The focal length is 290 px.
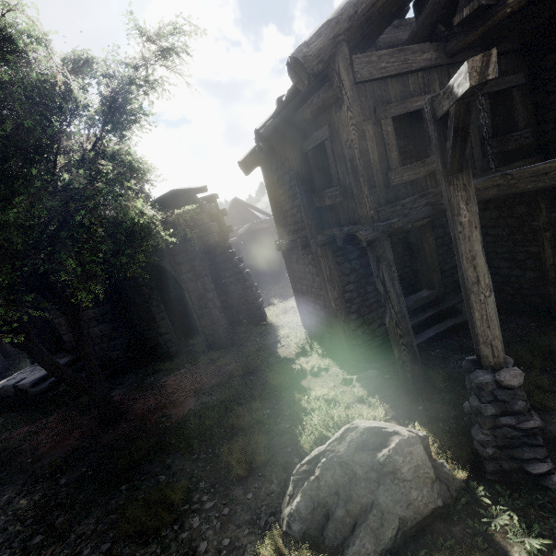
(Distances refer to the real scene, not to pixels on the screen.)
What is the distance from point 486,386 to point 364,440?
1790 millimetres

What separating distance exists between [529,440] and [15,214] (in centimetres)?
918

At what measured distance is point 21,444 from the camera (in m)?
8.61

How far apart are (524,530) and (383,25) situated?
10.3m

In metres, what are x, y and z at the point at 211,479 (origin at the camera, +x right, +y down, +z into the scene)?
(-1.23, 3.72, 5.39)

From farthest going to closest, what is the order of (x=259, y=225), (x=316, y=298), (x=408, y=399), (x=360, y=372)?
1. (x=259, y=225)
2. (x=316, y=298)
3. (x=360, y=372)
4. (x=408, y=399)

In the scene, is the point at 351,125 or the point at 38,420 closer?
the point at 351,125

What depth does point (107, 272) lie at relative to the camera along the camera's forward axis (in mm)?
13468

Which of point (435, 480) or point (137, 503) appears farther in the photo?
point (137, 503)

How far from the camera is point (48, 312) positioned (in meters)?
13.7

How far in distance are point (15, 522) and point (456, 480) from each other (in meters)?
7.93

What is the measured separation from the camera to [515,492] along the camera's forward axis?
3899 mm

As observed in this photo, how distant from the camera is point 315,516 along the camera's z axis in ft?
12.6

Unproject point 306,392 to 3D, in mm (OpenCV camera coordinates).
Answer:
(676, 2762, 7048)

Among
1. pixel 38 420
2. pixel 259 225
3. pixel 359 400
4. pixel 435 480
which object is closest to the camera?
pixel 435 480

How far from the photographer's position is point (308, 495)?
3881 millimetres

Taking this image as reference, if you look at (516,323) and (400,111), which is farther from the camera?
(516,323)

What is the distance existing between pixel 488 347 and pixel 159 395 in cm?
929

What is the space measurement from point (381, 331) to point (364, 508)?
5.29 meters

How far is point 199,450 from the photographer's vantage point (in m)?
6.25

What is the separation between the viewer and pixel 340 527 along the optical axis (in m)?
3.68

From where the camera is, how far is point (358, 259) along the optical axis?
813cm

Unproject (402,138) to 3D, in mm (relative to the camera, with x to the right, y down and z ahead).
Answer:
(4646, -5185, 11023)
